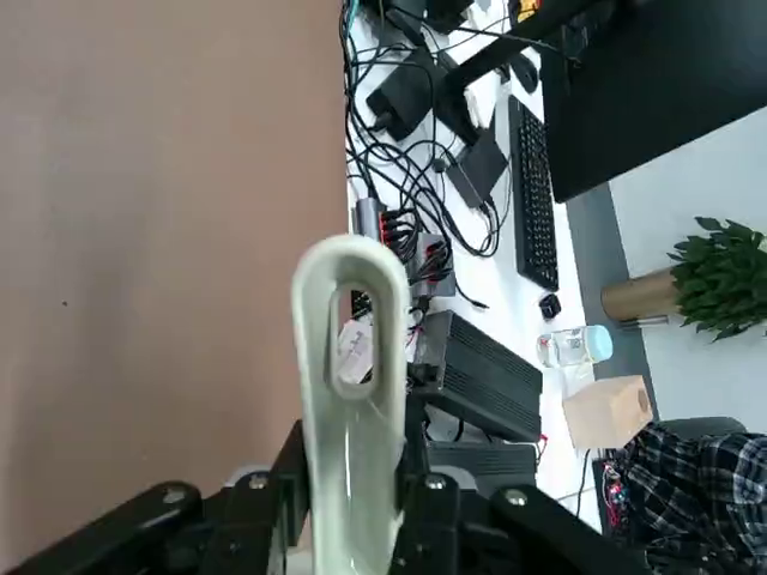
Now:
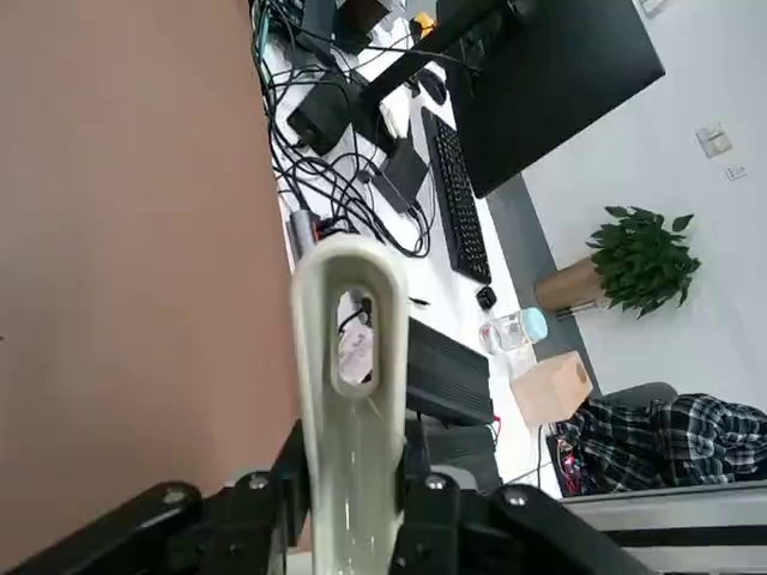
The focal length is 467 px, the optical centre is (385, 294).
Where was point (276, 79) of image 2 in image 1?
[360, 57]
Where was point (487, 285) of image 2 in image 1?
[552, 293]
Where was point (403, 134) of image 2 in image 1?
[485, 124]
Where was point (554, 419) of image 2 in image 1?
[605, 446]
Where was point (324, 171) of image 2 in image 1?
[397, 158]
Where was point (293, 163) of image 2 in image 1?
[366, 147]
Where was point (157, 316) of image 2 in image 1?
[212, 294]
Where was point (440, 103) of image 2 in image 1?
[530, 92]
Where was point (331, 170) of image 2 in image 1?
[405, 157]
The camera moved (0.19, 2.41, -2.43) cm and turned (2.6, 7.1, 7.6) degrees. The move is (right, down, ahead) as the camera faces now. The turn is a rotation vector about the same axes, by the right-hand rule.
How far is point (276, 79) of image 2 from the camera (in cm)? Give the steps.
Same point in image 1: (360, 57)
Lens distortion: small
Corrected for the turn = (360, 57) rotated by (-2.6, -7.1, -7.6) degrees = (273, 88)
Disparity in y = 88 - 79 = 9 px, too small to triangulate
Depth: about 72.2 cm
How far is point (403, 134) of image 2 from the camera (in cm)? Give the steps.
Same point in image 1: (485, 124)
Lens distortion: small
Corrected for the turn = (485, 124) rotated by (-2.6, -7.1, -7.6) degrees = (404, 142)
Disparity in y = 142 - 134 = 8 px, too small to triangulate
Depth: about 92.1 cm
